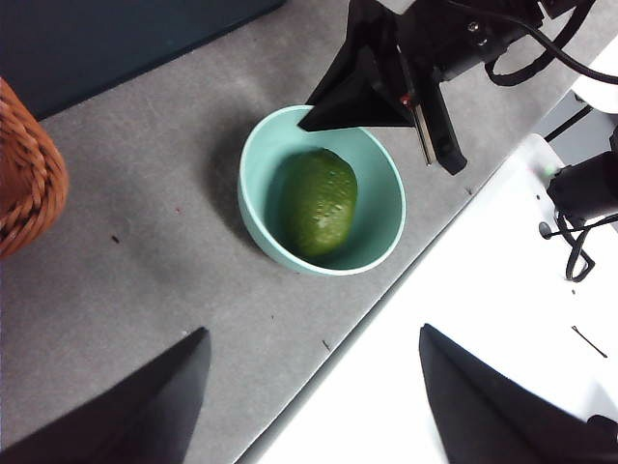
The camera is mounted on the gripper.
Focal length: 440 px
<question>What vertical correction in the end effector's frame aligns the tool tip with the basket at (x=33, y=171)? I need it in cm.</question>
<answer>Up: 2.5 cm.</answer>
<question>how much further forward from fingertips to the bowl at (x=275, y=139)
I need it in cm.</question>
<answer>20.4 cm.</answer>
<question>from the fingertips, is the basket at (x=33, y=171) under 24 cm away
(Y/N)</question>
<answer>Y.</answer>
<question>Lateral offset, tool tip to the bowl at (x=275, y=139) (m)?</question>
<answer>Left: 0.029 m.</answer>
